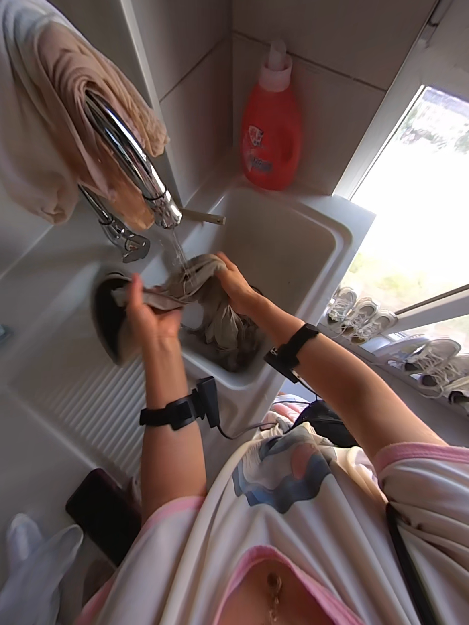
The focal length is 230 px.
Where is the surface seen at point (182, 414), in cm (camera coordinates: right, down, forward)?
(-7.1, 14.0, 30.9)

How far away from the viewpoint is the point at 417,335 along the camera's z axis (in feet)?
3.516

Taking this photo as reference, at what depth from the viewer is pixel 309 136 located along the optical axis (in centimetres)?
46.6

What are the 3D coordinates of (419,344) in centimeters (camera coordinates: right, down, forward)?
(87.1, 15.0, 106.3)

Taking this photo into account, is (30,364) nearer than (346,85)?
No

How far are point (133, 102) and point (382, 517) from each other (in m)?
0.421

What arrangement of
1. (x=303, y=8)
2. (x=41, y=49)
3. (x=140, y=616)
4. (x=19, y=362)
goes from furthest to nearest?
1. (x=19, y=362)
2. (x=303, y=8)
3. (x=140, y=616)
4. (x=41, y=49)

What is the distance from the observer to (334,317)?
3.738 feet

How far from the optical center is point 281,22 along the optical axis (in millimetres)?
378

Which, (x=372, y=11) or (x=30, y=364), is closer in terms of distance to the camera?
(x=372, y=11)

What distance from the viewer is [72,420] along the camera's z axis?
45.0 cm

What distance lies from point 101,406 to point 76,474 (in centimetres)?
18.0

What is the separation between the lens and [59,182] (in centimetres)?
20.4

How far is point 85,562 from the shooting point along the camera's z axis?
38.6 cm

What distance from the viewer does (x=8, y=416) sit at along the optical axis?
18.37 inches

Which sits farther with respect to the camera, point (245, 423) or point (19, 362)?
point (19, 362)

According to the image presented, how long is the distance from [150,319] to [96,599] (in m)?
0.287

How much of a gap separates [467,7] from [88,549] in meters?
1.026

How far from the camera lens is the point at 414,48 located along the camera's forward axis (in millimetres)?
379

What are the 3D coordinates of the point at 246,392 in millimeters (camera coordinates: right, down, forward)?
(24, 158, 447)

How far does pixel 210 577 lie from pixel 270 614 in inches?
2.29

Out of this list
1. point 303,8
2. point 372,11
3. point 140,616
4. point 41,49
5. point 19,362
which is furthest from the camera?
point 19,362

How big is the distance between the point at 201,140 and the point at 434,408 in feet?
5.303
